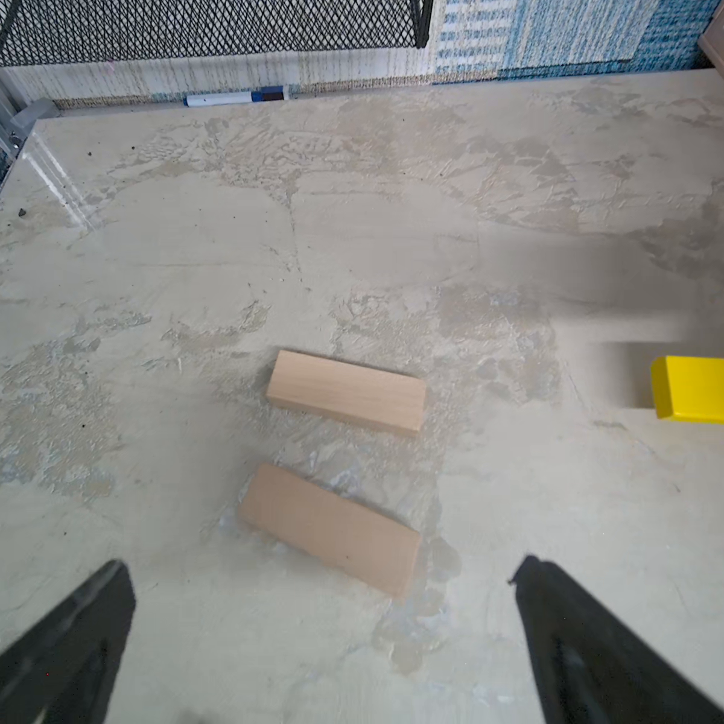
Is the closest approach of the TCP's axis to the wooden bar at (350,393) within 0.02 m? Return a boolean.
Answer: False
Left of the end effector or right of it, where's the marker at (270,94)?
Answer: left
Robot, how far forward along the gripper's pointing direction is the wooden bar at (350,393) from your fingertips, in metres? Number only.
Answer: 0.139
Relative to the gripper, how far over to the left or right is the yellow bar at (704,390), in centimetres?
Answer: right by 18.4
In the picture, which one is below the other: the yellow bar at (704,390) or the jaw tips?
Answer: The jaw tips
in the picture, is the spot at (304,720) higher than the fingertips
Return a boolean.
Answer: False
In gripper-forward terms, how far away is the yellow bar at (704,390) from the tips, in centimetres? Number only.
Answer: 11.1
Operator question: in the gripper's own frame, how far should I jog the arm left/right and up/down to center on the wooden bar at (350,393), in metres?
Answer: right by 0.007, down by 0.039
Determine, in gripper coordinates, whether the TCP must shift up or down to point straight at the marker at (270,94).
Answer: up
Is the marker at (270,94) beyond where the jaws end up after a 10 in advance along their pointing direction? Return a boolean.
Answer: True
